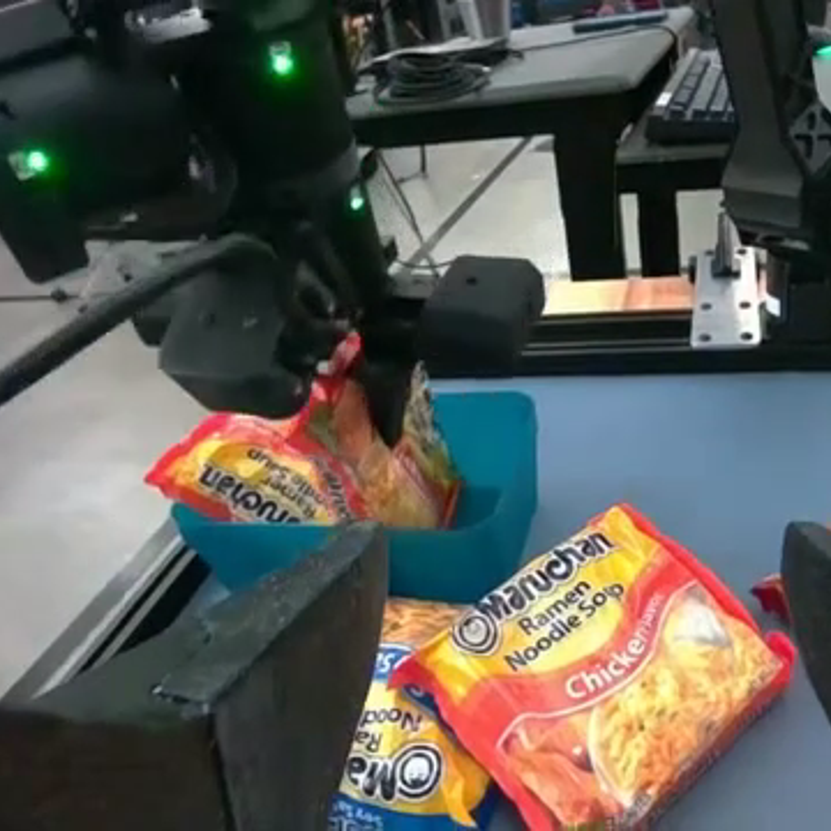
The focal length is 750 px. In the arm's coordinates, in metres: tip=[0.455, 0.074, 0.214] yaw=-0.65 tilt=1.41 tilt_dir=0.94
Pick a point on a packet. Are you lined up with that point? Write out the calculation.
Packet: at (601, 672)
Where the gripper would land if it went straight down: below the picture
Error right in the picture ≈ -0.002 m
Error up in the picture ≈ 0.128 m
Picture right, in the arm's axes = (cos(yaw), sin(yaw)) = (cos(-0.65), sin(-0.65)) = (0.796, -0.605)
Picture up, in the arm's axes = (-sin(yaw), cos(yaw)) = (0.605, 0.796)
Move = error right × picture right + error up × picture up = -0.002 × (0.796, -0.605) + 0.128 × (0.605, 0.796) = (0.076, 0.103) m
New position = tip + move = (0.455, 0.074) + (0.076, 0.103) = (0.531, 0.177) m
Distance to move = √(0.076² + 0.103²) = 0.128 m
Lined up (within 0.02 m)? 0.128 ≥ 0.02, so no
